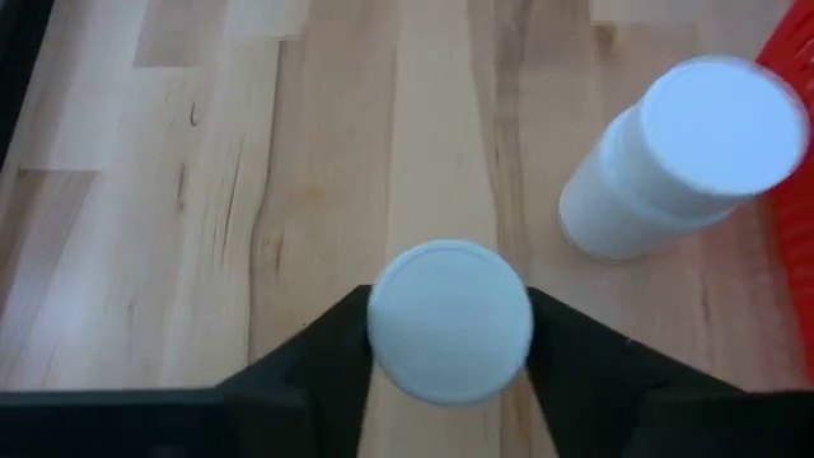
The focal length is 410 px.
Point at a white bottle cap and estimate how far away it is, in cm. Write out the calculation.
Location: (450, 323)
Opposite edges: (450, 241), (450, 403)
Size in the image = 403 − 241 = 162 px
Real size ≈ 3.5 cm
Distance = focal length × real size / size in the image = 410 × 3.5 / 162 = 8.9 cm
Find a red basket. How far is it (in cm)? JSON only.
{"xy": [786, 55], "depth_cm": 14.1}
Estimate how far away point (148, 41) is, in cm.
20.3
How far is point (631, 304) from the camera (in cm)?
15.5
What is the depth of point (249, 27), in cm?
20.0
